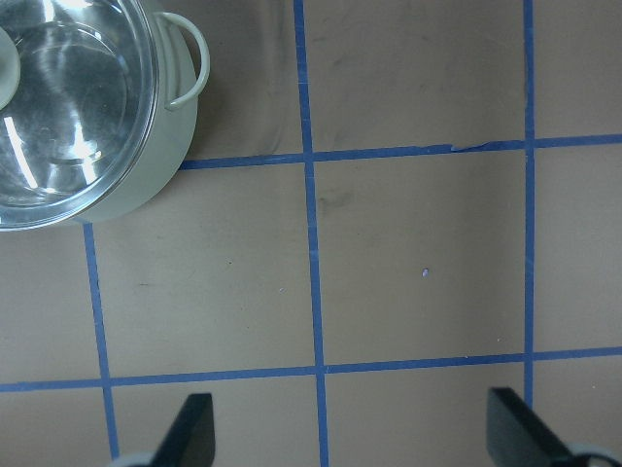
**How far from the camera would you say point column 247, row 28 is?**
461 mm

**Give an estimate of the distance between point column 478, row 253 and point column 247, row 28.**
342 mm

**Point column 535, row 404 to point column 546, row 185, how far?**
252 mm

